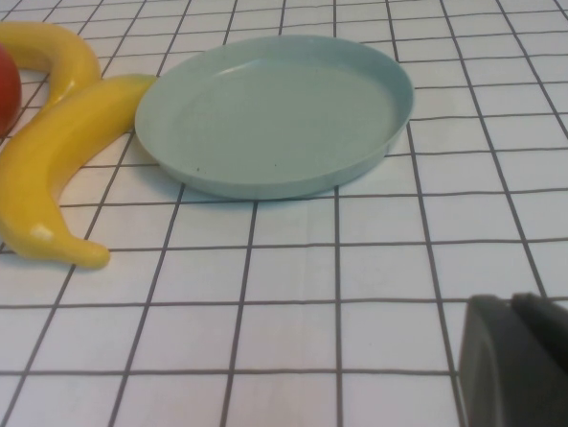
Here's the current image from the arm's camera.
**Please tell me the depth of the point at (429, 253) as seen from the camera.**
About 31 centimetres.

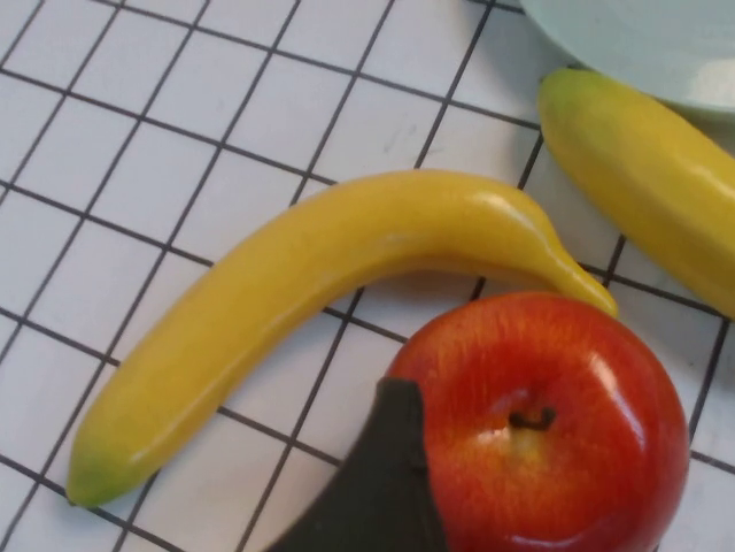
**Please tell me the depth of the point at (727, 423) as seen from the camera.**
About 22 centimetres.

